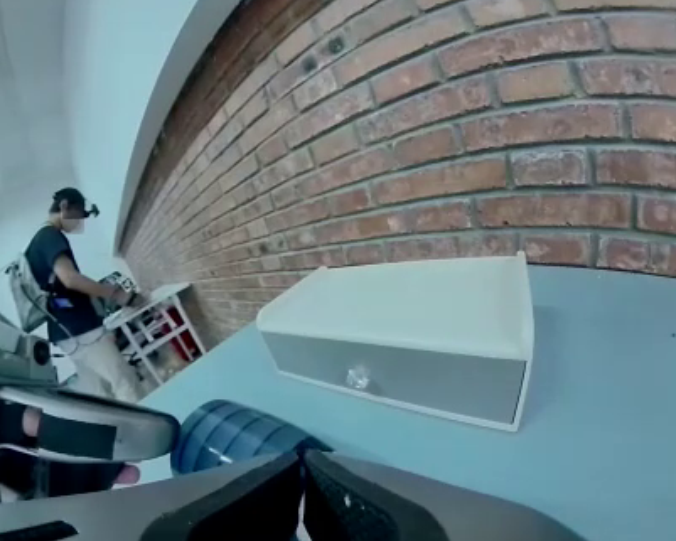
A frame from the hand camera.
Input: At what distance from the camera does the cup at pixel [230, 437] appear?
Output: roughly 4.4 inches
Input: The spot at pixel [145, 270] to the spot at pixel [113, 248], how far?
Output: roughly 28.5 inches
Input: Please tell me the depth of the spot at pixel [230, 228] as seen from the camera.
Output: roughly 34.4 inches
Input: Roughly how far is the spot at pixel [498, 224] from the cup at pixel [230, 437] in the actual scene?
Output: roughly 17.6 inches
